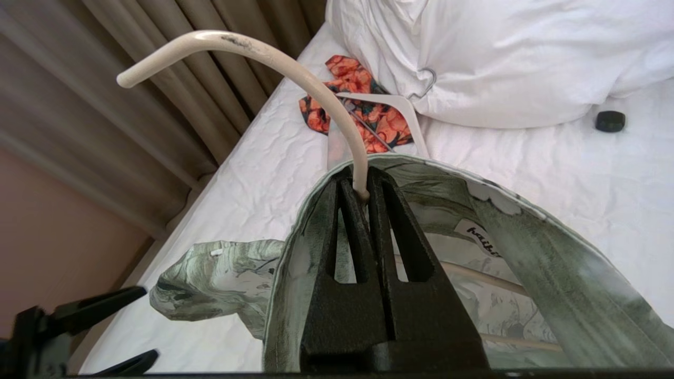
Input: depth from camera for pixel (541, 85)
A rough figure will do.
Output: 772 millimetres
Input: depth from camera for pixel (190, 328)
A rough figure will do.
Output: 827 millimetres
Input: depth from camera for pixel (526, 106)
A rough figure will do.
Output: 817 millimetres
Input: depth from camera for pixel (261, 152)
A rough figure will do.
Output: 1088 millimetres
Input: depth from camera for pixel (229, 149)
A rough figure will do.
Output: 1839 millimetres
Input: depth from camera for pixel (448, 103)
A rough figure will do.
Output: 881 millimetres
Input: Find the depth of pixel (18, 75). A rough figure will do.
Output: 1229 millimetres
